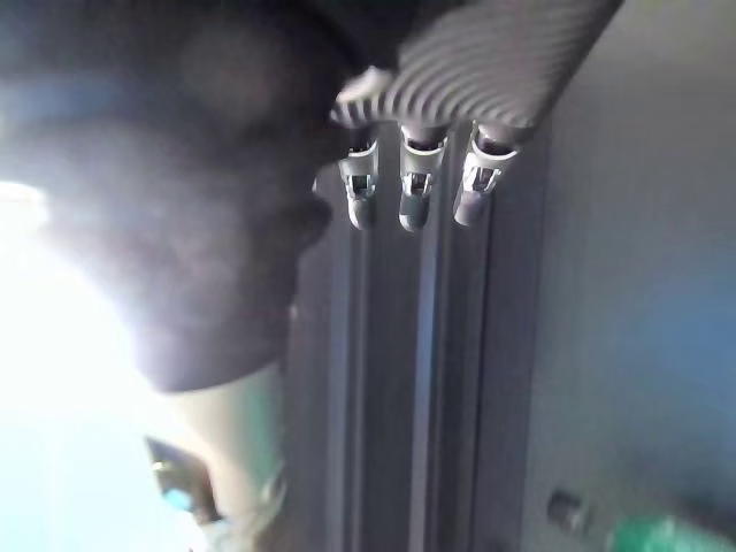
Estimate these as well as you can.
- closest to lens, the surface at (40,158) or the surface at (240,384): the surface at (40,158)
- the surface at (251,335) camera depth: 63 mm
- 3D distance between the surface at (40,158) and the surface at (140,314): 24 mm
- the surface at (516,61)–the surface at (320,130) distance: 38 mm
